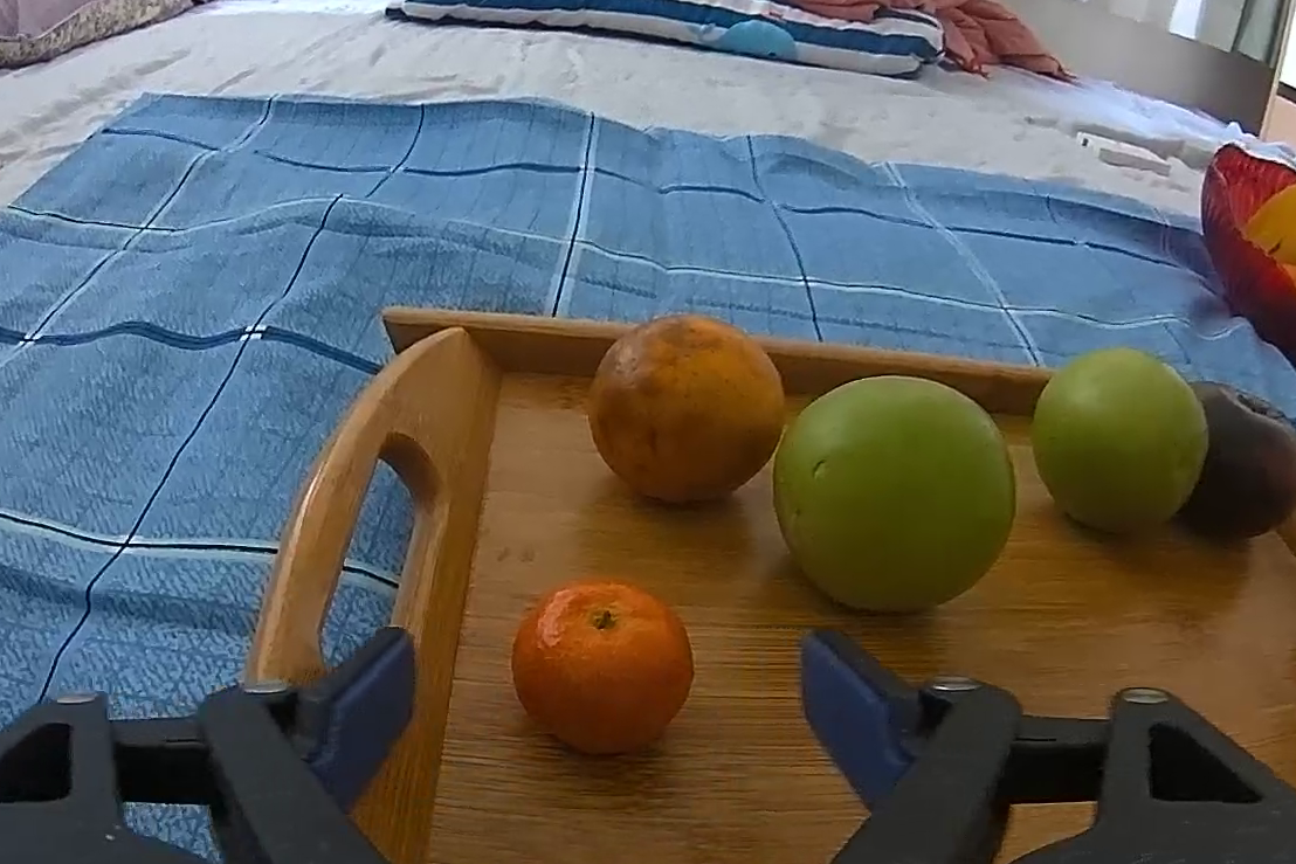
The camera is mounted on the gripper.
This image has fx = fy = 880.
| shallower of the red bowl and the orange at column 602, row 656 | The orange. |
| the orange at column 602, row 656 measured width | 4 cm. |
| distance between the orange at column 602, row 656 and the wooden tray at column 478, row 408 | 12 cm. |
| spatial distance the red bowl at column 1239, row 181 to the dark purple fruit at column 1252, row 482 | 38 cm. |
